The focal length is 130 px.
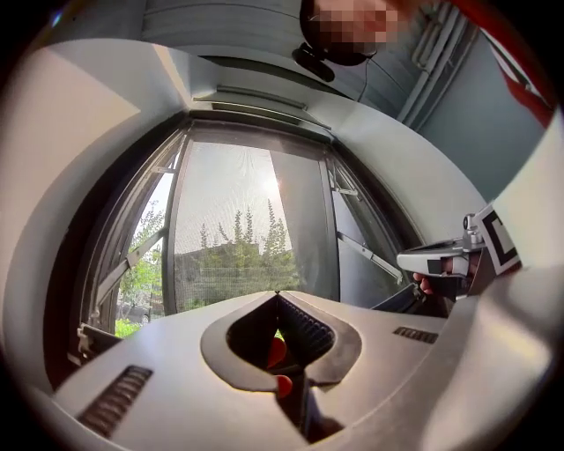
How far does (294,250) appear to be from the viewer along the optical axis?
21.64 inches

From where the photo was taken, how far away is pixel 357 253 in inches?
18.78

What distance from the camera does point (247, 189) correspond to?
1.706ft

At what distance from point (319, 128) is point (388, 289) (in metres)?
0.829

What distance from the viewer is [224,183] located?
0.491 m

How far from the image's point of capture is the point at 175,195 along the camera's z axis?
395 millimetres

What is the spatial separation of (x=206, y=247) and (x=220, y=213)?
0.135 meters

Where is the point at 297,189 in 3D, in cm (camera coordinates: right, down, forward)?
(7.9, -16.8, 60.5)

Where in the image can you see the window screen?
(237, 220)

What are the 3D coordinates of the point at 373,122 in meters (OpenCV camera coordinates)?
(0.390, -0.434, 0.407)

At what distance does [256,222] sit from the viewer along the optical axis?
1.680ft

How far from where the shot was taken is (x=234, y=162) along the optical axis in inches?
20.50

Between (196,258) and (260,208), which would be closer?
(196,258)

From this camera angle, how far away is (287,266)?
20.75 inches

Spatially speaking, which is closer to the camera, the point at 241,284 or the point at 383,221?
the point at 383,221

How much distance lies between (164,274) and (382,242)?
0.725 m

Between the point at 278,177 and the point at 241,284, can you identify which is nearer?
the point at 241,284

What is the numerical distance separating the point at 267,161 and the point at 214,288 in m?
0.570
